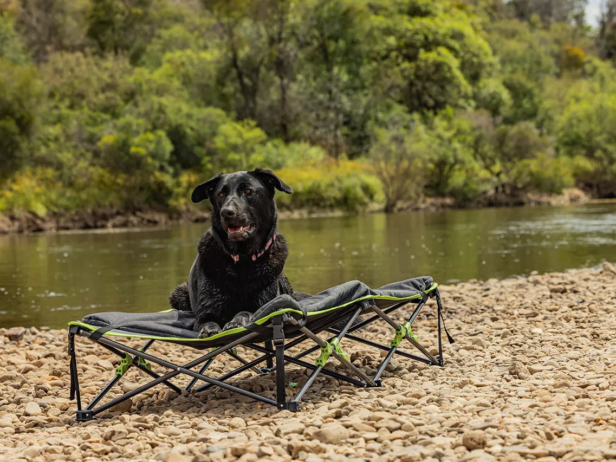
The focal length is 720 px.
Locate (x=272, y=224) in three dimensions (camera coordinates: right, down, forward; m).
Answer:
(-0.23, -0.04, 4.69)

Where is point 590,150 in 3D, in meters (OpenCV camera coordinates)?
(18.45, -5.23, 47.33)

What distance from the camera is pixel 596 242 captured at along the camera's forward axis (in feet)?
55.0

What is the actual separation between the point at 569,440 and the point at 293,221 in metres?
29.0

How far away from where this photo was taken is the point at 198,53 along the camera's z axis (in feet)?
165

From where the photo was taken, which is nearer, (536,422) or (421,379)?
(536,422)

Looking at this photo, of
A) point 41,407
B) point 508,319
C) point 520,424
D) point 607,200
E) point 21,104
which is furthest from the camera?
point 607,200

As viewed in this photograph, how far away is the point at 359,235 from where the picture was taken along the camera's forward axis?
21660 mm

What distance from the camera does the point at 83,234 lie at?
96.0ft

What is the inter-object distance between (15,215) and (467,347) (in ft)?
100.0

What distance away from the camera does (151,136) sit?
37073mm

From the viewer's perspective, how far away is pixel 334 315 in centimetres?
459

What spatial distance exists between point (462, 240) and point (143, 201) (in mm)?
21522

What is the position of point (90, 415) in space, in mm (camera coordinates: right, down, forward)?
(-1266, 1073, 4219)

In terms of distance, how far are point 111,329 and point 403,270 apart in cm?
924

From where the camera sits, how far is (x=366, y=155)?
45854 millimetres

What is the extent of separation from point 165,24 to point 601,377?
201 ft

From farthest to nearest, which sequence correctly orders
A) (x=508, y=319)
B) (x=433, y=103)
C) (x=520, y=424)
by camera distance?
(x=433, y=103), (x=508, y=319), (x=520, y=424)

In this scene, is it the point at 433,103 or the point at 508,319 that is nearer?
the point at 508,319

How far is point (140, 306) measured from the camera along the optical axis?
32.2 feet

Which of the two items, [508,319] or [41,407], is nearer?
[41,407]

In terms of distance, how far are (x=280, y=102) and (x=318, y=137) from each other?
11.2 ft

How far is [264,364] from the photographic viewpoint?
564 cm
